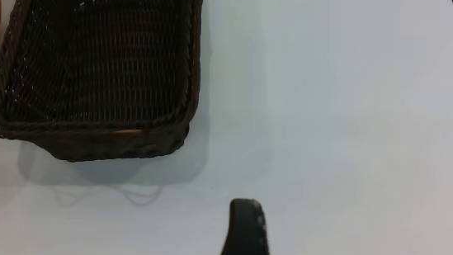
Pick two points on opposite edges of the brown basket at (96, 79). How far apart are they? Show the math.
Actual size ≈ 19.2 cm
Edges: (6, 33), (199, 49)
Size in the image = √((199 - 6)² + (49 - 33)²) = 194 px
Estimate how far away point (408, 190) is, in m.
0.49
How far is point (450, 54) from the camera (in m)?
0.58
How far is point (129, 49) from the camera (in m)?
0.60
